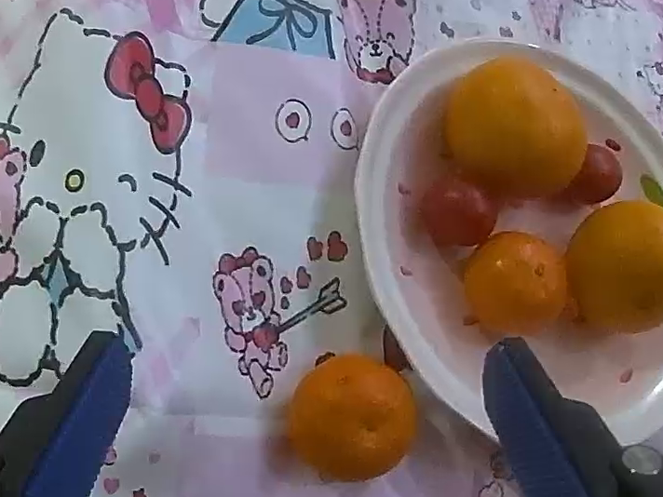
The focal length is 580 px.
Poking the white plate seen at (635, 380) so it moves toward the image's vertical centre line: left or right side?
Right.

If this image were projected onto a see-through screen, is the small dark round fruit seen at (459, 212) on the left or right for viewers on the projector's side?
Right.

